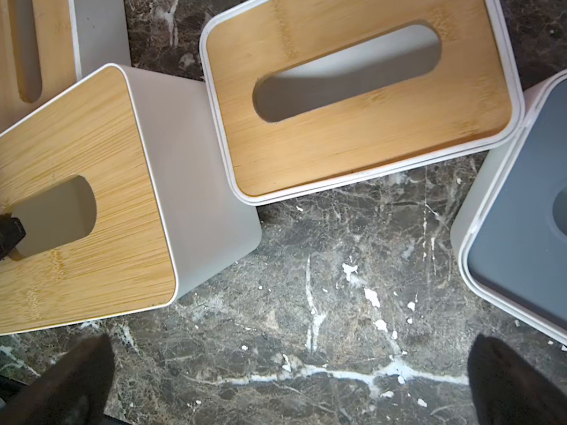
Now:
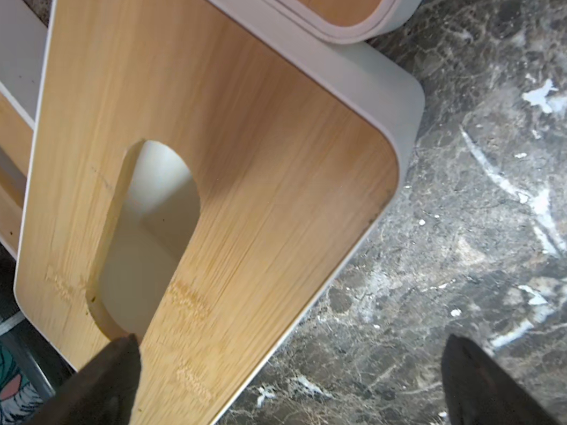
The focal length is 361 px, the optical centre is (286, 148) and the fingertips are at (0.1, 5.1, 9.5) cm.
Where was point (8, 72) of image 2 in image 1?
[83, 10]
